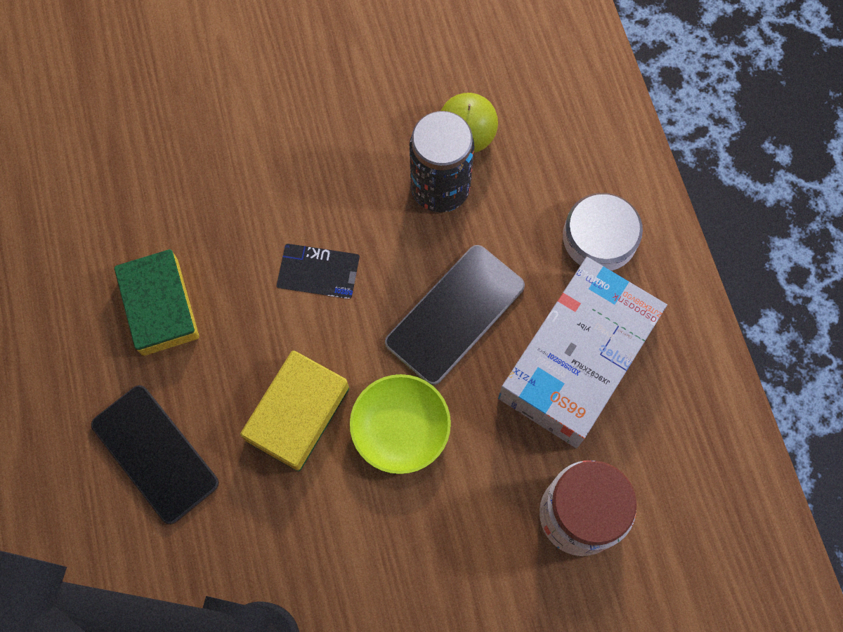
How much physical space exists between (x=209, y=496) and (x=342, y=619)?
0.620 ft

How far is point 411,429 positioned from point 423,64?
0.448 meters

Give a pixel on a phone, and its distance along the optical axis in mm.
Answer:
(154, 454), 1071 mm

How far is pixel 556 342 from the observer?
1056 millimetres

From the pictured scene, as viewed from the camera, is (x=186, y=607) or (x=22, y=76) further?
(x=22, y=76)

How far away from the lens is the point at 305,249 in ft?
3.771

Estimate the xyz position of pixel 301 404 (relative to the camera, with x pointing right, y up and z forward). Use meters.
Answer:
(-0.126, -0.092, 1.059)

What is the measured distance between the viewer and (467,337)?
3.640ft

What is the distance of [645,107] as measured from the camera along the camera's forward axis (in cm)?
120.4

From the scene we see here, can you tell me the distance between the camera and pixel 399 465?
1.063 meters

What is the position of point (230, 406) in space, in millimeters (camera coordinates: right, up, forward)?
(-206, -98, 1095)

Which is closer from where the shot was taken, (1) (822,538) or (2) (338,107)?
(2) (338,107)

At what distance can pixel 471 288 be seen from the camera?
112.7cm

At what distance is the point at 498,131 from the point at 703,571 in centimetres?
54.2

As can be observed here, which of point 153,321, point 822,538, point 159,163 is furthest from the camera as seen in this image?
point 822,538

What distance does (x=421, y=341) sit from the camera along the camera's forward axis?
110.8 cm

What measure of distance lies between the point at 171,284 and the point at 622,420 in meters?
0.511

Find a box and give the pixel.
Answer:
(582,352)

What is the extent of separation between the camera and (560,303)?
106.9 centimetres
